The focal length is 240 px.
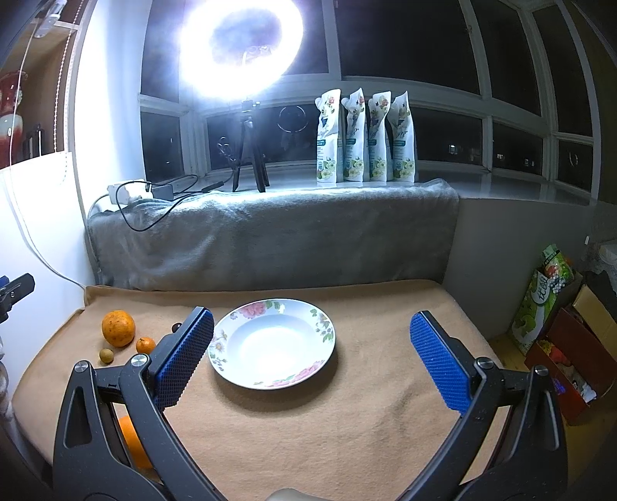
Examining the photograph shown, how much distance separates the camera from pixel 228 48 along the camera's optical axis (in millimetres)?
385

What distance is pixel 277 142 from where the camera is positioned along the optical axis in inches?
43.00

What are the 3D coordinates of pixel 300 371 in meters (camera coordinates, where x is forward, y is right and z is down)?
(0.264, -0.013, 0.159)

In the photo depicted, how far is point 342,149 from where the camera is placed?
52.1 centimetres

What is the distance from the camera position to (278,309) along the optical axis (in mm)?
380

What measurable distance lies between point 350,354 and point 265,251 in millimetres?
220

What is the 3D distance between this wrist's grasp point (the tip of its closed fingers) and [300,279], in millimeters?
305

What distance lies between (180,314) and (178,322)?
0.075 ft

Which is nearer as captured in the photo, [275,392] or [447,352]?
[447,352]

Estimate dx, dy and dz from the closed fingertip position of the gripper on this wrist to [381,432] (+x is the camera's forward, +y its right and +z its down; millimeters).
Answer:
(57, 76, 166)

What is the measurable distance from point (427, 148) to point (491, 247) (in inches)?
33.12

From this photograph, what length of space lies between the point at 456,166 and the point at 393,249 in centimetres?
100.2

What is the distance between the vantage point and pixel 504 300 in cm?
47.8

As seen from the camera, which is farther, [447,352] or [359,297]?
[359,297]

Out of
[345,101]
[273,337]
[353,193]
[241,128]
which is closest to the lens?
[273,337]

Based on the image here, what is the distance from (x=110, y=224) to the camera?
40.1cm

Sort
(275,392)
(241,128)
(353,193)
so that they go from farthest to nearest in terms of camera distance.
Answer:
(241,128) > (353,193) > (275,392)

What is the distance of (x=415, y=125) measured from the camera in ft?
3.31

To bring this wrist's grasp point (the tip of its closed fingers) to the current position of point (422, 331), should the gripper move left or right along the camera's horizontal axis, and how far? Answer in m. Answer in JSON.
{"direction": "right", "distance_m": 0.050}

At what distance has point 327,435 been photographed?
0.19 metres

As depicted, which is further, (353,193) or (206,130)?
(206,130)

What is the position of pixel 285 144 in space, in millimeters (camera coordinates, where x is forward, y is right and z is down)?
(1096, -124, -486)

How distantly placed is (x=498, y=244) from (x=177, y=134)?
131.8cm

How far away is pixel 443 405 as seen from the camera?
7.83 inches

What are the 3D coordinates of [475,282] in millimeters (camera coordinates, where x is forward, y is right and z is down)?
(446, 380, 90)

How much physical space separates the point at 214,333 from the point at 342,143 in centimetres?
46.9

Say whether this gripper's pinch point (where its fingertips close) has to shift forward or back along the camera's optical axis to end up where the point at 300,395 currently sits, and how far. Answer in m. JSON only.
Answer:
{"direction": "forward", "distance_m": 0.116}
